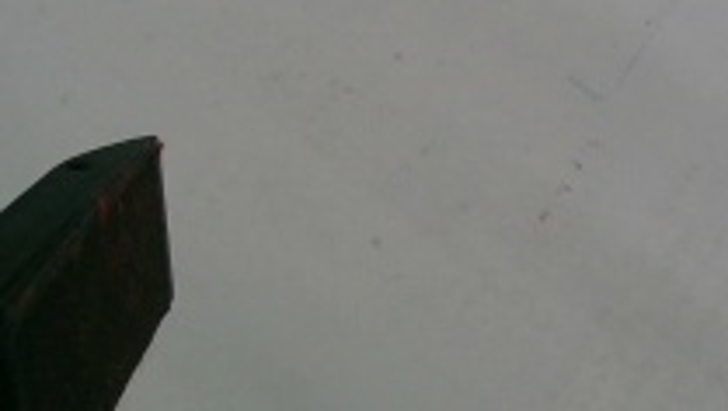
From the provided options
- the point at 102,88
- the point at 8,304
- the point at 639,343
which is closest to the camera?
the point at 8,304

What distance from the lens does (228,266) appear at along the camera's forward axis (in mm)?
255

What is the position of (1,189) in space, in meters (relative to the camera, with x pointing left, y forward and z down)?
(0.123, 0.264, -0.006)

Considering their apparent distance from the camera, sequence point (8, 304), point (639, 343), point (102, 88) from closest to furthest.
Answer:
point (8, 304) < point (639, 343) < point (102, 88)

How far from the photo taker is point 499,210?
24.9cm

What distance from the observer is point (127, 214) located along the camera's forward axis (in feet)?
0.291

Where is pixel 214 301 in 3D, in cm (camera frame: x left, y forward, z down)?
(4.8, 25.4, 3.1)

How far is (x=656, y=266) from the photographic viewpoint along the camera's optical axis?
0.243m

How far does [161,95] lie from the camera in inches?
10.32

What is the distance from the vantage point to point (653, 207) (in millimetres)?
245

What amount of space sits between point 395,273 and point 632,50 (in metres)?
0.110

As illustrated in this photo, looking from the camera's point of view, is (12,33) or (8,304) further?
(12,33)

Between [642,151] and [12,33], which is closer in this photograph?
[642,151]

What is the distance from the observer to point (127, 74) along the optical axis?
264 millimetres

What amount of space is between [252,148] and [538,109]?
0.318ft

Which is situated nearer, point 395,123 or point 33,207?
point 33,207

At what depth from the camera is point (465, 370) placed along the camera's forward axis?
24.5 centimetres

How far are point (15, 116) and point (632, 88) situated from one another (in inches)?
8.33

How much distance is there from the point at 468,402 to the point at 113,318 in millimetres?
177

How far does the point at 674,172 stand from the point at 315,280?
0.404 ft

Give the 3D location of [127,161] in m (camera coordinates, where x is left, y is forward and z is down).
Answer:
(0.028, 0.090, -0.005)

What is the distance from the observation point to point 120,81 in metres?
0.264
